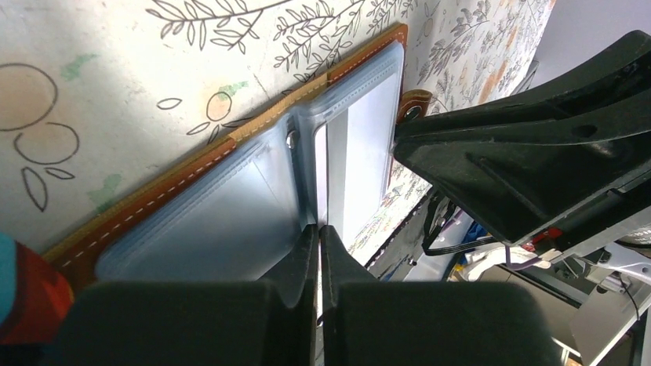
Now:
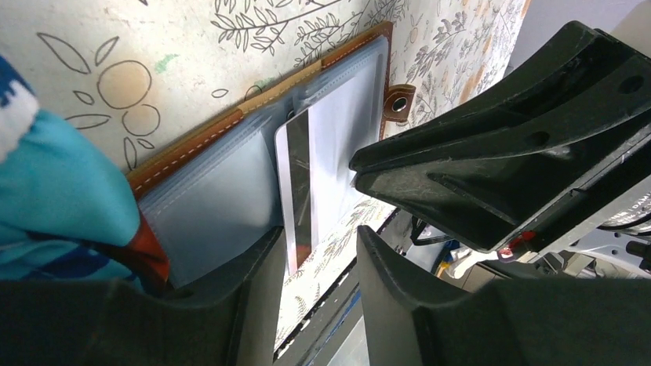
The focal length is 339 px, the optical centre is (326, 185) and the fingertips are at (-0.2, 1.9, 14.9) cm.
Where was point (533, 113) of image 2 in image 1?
[580, 111]
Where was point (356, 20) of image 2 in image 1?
[356, 9]
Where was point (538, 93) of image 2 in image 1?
[589, 94]
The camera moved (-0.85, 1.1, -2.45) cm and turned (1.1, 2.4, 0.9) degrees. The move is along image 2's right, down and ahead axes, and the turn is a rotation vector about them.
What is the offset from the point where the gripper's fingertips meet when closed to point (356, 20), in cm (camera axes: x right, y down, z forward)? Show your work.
In image 1: (356, 9)
Lens distortion: small
Without the rotation = (356, 9) rotated by (-1.1, -2.4, -0.9) degrees = (339, 17)
Disparity in x = 339 − 356 = -17 px
Pixels from centre = 339 − 326 = 13 px
Depth = (focal length × move right − pixels from centre × move ahead) / disparity = (339 × (-0.85) − 13 × (-2.45)) / (-17) = (-288.15 − (-31.85)) / (-17) = -256.3 / (-17) = 15.1 cm
Right of the camera = (x − centre x) × depth / focal length = (356 − 326) × 15.1 / 339 = 1.3 cm
Down from the camera = (y − centre y) × depth / focal length = (20 − 185) × 15.1 / 339 = -7.3 cm
Offset = (right, down, depth) − fingertips = (1.3, -7.3, 15.1) − (-0.2, 1.9, 14.9) = (1.5, -9.2, 0.2) cm
If I closed now, would that point be between the fingertips? no
